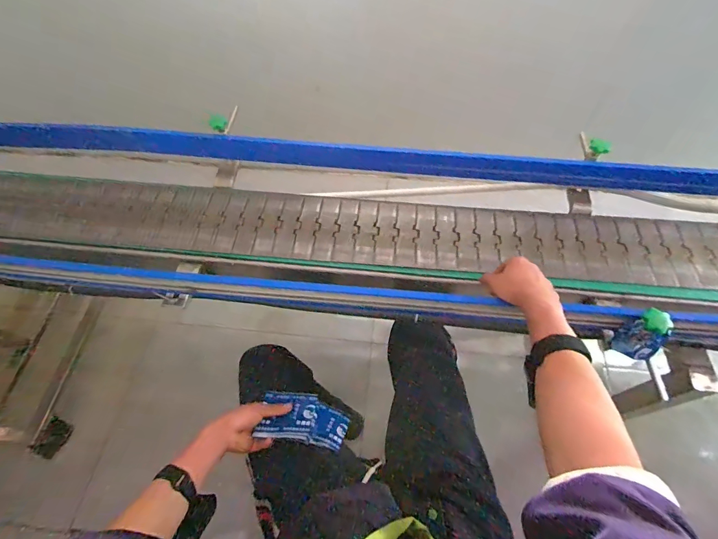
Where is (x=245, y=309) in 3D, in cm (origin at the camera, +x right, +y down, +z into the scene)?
(-45.3, 16.1, 146.4)

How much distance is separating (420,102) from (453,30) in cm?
15.5

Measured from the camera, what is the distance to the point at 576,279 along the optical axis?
66.9cm

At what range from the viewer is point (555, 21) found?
4.104 ft

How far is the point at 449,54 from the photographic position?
0.816m

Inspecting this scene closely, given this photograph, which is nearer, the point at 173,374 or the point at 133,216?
the point at 133,216

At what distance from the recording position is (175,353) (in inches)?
55.99

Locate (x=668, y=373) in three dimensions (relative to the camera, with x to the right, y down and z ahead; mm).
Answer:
(661, 222, 785)

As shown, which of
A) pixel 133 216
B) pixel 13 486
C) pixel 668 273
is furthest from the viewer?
pixel 13 486

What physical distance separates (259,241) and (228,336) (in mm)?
878

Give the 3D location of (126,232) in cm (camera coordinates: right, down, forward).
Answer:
(-48.6, -7.7, 76.9)

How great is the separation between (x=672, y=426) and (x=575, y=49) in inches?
53.53

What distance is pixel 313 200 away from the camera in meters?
0.766

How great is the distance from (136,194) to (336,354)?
0.852m

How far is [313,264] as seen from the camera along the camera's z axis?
687mm

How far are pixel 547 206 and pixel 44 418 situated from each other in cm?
162.2

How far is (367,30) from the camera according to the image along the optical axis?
0.809m

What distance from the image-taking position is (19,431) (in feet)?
3.863

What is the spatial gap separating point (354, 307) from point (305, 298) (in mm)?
83

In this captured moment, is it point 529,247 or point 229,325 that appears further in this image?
point 229,325

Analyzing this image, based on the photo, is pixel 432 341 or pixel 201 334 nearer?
pixel 432 341

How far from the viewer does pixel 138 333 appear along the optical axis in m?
1.375

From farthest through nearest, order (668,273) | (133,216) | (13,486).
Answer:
(13,486)
(133,216)
(668,273)
